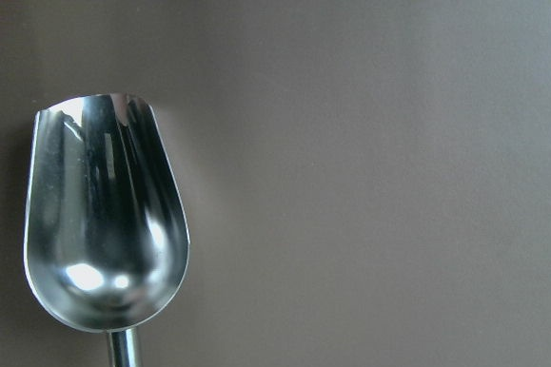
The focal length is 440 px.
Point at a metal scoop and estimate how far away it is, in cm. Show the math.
Position in the image: (107, 242)
Opposite edges: (26, 269), (182, 278)
Span in the image = sqrt((182 - 26)**2 + (278 - 269)**2) = 156 px
Actual span ~ 9.0 cm
Distance from the camera = focal length * actual span / span in the image = 440 * 9.0 / 156 = 25.4 cm
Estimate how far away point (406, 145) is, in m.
0.306
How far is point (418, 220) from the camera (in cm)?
31.6
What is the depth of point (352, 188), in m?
0.308
